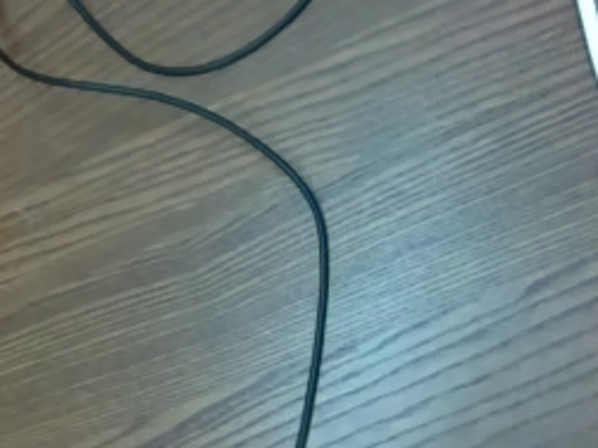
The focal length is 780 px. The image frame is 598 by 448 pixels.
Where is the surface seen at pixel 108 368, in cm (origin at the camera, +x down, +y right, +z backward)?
(8.6, -11.5, -44.9)

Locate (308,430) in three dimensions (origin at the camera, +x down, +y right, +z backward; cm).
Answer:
(11.2, 0.5, -41.7)

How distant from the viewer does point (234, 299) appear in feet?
1.446

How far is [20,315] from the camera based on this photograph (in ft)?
1.538

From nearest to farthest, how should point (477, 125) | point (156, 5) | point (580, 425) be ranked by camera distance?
point (580, 425) < point (477, 125) < point (156, 5)

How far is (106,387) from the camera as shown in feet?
1.467

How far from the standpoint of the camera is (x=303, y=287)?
434mm

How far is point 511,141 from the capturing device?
0.426 m

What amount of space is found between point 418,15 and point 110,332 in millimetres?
252

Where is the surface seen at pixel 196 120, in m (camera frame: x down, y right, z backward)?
(-0.061, -0.063, -0.467)

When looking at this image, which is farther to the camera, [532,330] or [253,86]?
[253,86]

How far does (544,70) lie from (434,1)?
0.071 metres

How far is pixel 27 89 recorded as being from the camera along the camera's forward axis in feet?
1.637

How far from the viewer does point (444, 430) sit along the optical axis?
1.323 feet

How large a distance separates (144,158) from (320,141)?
0.108m

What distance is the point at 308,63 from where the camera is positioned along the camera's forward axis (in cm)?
45.9

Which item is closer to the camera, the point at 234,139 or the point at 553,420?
the point at 553,420

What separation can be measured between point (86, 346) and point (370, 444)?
178 mm

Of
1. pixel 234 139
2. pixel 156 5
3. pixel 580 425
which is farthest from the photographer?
pixel 156 5

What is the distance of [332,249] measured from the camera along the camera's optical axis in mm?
435

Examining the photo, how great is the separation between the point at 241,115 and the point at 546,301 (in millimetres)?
197

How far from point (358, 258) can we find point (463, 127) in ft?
0.290

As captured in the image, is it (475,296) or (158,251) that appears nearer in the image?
(475,296)
